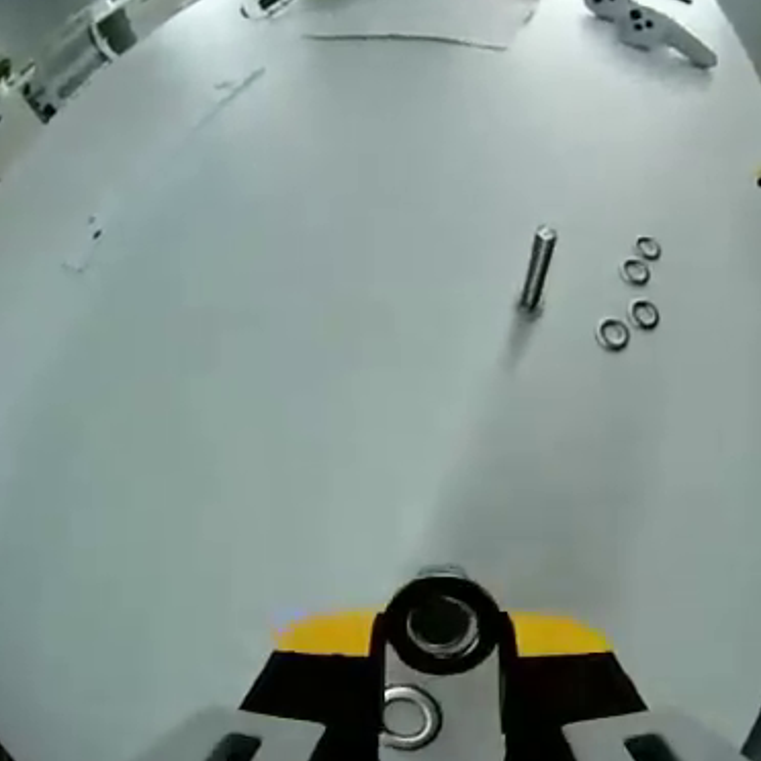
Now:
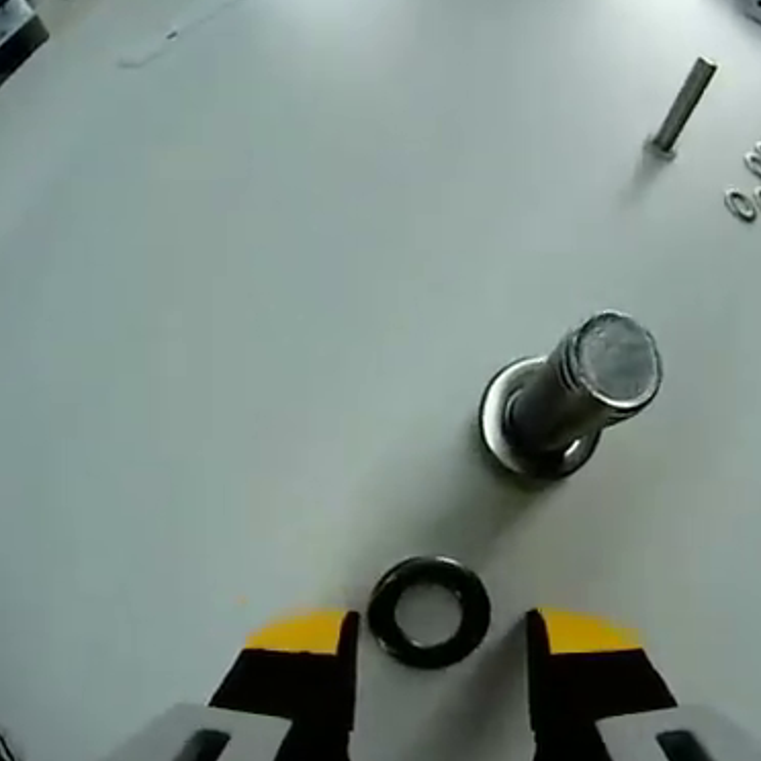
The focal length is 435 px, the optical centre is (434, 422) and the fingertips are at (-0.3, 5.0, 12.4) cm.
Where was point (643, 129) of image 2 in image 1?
[515, 285]
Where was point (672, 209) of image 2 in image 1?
[546, 364]
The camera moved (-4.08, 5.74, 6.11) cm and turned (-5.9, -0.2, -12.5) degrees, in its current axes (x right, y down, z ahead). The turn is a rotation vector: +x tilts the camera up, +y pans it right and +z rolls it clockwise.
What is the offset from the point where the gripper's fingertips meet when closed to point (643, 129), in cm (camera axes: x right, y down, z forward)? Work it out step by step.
Match in image 1: (515, 285)
Lens distortion: too large to triangulate
Estimated depth ≈ 16.3 cm
Right of the camera ≈ 10.5 cm
Down from the camera ≈ -14.7 cm
Offset = (right, down, depth) - fingertips = (10.5, -14.7, 16.3) - (-0.3, 5.0, 12.4) = (10.8, -19.7, 3.9) cm
If I closed now, would that point be between the fingertips? no
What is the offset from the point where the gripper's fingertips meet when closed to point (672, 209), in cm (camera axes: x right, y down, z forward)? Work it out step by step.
Match in image 1: (546, 364)
Lens distortion: too large to triangulate
Estimated depth ≈ 15.3 cm
Right of the camera ≈ 10.4 cm
Down from the camera ≈ -9.3 cm
Offset = (right, down, depth) - fingertips = (10.4, -9.3, 15.3) - (-0.3, 5.0, 12.4) = (10.7, -14.3, 2.9) cm
If I closed now, would that point be between the fingertips? no
